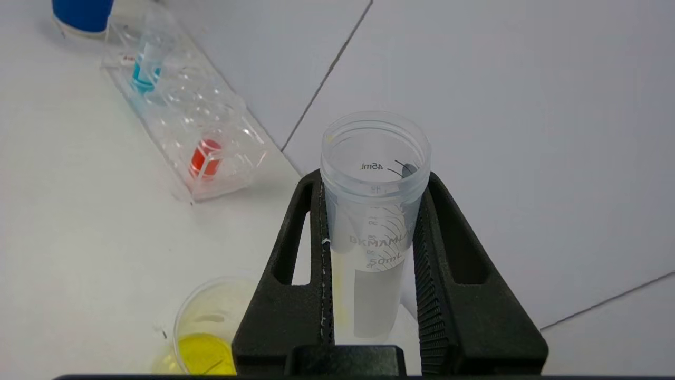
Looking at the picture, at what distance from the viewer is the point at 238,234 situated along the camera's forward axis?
0.40m

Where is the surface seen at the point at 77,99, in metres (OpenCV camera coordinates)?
(-0.306, -0.111, 0.397)

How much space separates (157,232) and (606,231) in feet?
1.42

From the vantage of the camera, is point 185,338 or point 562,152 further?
point 562,152

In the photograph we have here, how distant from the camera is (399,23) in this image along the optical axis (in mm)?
380

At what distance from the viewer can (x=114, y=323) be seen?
0.906 ft

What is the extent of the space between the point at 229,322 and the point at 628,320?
0.38 m

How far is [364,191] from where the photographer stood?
0.453 ft

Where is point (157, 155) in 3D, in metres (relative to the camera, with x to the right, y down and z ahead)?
(-0.217, -0.047, 0.407)

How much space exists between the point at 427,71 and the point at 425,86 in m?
0.02

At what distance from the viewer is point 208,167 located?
0.37m

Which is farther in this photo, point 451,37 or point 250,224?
point 250,224

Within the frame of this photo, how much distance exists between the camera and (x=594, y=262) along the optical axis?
33.0 centimetres

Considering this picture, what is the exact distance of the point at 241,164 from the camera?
16.53 inches

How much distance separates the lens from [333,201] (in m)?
0.15

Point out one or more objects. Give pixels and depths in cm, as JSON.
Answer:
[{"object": "empty test tube", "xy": [372, 221], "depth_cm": 14.6}]

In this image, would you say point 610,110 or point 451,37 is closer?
point 610,110

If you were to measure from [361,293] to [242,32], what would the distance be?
48.6cm
